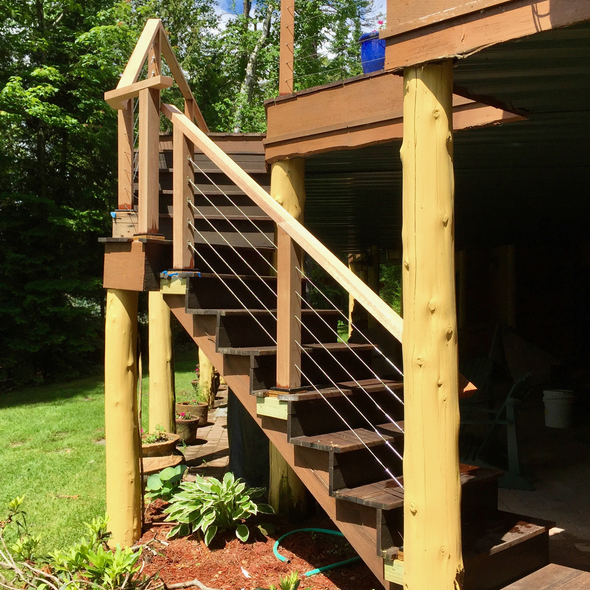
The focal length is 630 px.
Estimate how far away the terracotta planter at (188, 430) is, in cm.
739.8
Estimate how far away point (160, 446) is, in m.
5.930
